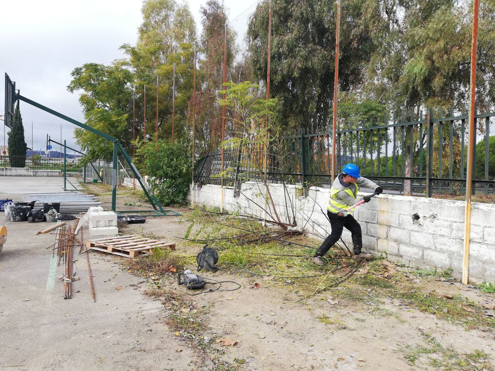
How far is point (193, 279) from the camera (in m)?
4.566
